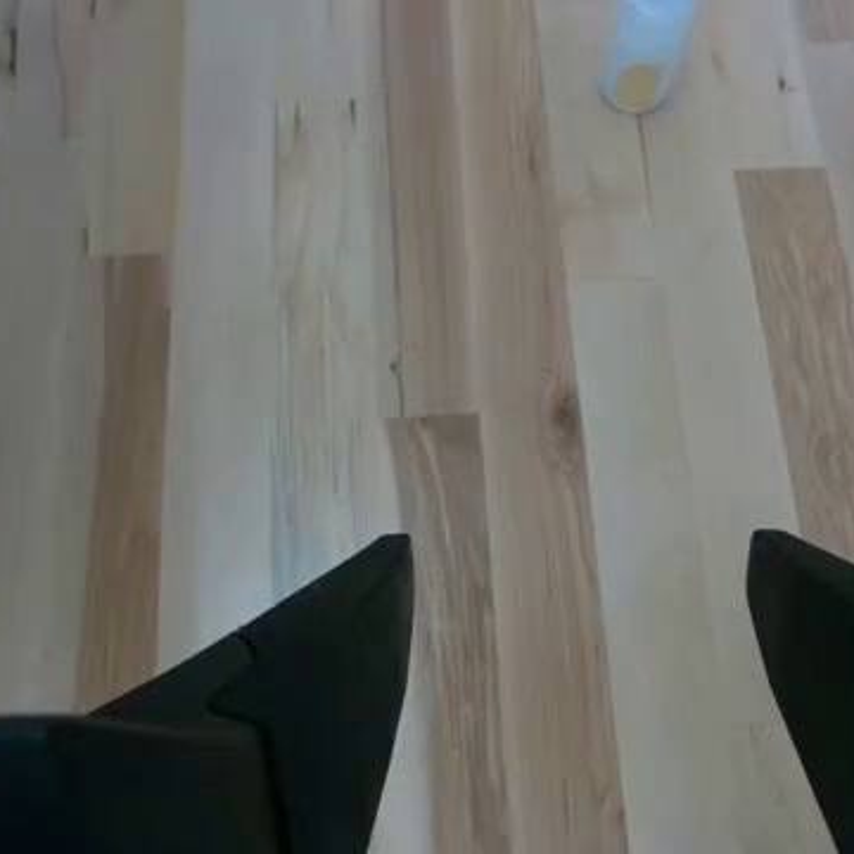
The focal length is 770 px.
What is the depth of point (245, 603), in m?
0.302
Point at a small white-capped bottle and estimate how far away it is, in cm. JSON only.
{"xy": [636, 79], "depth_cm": 34.9}
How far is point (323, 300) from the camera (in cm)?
33.9
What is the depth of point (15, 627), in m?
0.294
